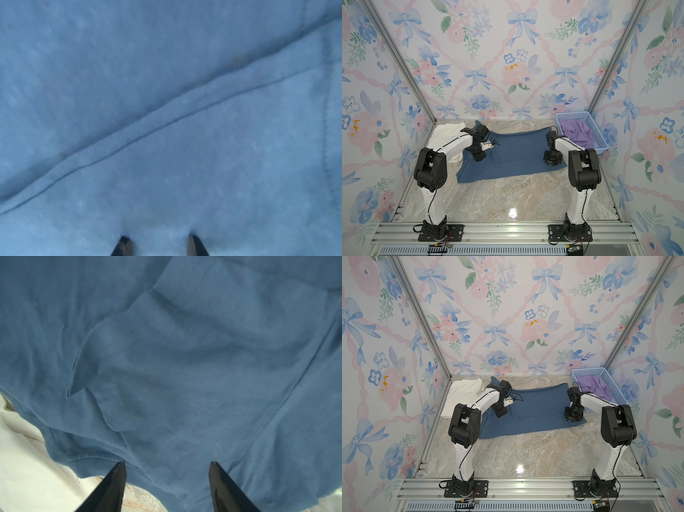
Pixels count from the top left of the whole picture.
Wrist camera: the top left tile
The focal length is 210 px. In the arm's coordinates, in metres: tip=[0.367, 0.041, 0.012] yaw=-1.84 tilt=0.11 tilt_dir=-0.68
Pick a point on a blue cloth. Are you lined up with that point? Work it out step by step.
Blue cloth: pixel (169, 103)
Spot straight below the gripper: (165, 247)
Error right in the picture ≈ 0.001 m
Error up in the picture ≈ 0.064 m
Picture right, in the arm's axes = (cos(yaw), sin(yaw)) = (cos(-1.84), sin(-1.84)) = (-0.266, -0.964)
Picture up, in the arm's axes = (-sin(yaw), cos(yaw)) = (0.964, -0.266)
Move = error right × picture right + error up × picture up = 0.001 × (-0.266, -0.964) + 0.064 × (0.964, -0.266) = (0.061, -0.018) m
Goal = tip + move = (0.367, 0.041) + (0.061, -0.018) = (0.428, 0.023) m
Distance to move = √(0.061² + (-0.018)²) = 0.064 m
Lined up (within 0.02 m)? 0.064 ≥ 0.02, so no
